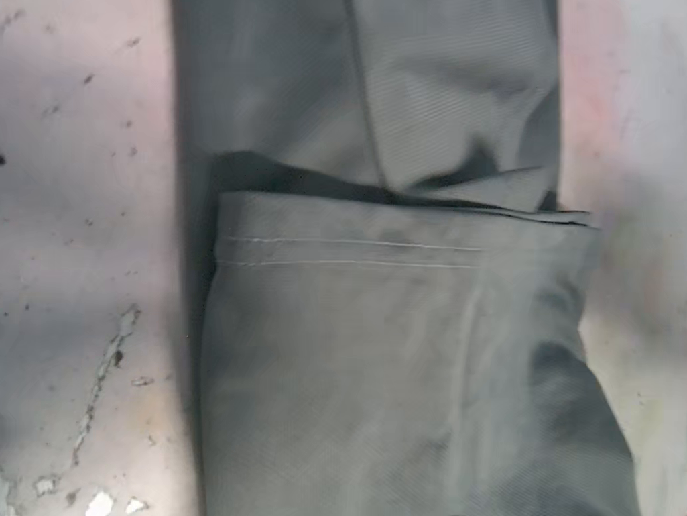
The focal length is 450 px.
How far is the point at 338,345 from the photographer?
151mm

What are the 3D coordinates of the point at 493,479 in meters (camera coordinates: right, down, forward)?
(0.064, 0.091, 0.203)

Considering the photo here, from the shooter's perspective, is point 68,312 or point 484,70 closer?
point 68,312

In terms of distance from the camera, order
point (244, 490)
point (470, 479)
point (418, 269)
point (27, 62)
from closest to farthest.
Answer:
point (27, 62) < point (244, 490) < point (418, 269) < point (470, 479)

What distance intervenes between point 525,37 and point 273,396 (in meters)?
0.185

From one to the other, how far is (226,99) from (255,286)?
0.057 m

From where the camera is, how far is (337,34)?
161 millimetres

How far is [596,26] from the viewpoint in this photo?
32.3 centimetres

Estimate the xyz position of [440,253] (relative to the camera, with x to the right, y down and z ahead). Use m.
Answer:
(0.032, -0.001, 0.164)

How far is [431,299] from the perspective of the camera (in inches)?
6.51

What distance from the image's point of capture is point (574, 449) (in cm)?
22.7

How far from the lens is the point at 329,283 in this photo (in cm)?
14.9

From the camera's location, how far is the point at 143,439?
0.412ft

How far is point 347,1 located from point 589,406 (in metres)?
0.208

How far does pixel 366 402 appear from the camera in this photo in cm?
15.5

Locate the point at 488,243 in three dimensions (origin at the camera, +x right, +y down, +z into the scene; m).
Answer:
(0.053, -0.004, 0.178)

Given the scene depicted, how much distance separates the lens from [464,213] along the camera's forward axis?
6.59 inches

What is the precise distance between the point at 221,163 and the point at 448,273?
8.8cm

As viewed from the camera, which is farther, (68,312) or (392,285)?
(392,285)

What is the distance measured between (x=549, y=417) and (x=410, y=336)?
10.7 cm

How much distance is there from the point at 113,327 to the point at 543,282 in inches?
7.30

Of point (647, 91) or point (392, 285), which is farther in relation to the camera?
point (647, 91)

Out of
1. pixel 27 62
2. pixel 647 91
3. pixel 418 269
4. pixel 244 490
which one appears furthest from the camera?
pixel 647 91
